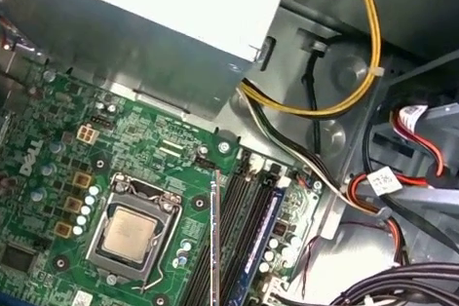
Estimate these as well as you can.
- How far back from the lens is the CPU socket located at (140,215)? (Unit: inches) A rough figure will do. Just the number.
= 11
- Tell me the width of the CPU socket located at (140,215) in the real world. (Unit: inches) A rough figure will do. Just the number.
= 2
